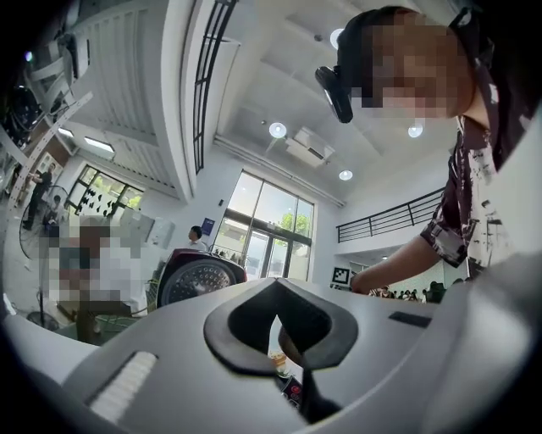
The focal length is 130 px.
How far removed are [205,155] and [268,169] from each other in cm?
236.7

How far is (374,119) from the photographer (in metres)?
3.137

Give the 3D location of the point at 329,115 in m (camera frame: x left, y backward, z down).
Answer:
(-1.881, -3.457, -3.356)

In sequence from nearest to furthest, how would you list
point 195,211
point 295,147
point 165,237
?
point 165,237
point 195,211
point 295,147

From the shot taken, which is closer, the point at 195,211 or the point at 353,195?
the point at 195,211

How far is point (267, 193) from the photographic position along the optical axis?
16.015 feet

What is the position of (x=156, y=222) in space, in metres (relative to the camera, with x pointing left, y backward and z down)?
(2.805, -2.445, 0.172)

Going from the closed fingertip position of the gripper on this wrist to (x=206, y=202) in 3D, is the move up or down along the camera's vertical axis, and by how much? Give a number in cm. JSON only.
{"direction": "up", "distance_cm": 43.9}

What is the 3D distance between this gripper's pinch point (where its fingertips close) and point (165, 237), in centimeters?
352.3

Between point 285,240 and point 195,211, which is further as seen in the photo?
point 285,240

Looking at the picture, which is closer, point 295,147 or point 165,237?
point 165,237

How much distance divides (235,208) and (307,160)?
316.2 cm

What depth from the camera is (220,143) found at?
3906 millimetres

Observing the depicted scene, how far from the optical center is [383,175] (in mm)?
4199

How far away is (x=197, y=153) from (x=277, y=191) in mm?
3195

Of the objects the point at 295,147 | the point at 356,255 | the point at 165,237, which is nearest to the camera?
the point at 165,237

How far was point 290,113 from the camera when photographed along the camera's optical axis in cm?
362.1

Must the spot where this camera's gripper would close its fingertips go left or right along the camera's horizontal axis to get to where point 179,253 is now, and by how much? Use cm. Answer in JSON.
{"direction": "left", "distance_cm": 23.9}

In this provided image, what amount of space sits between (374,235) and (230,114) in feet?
21.390

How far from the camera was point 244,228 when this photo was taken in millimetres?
4004

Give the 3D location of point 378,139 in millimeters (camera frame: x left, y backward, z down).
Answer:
(-4104, -3717, -2972)

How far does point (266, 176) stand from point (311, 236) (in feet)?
9.979

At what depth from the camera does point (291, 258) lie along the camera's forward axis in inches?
177.50

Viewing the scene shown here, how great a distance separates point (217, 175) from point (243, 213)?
1.499 meters

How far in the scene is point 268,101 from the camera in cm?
334.3

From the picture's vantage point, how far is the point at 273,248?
4309 millimetres

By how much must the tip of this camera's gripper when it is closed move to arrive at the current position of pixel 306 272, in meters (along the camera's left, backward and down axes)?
(-1.300, -4.493, 2.151)
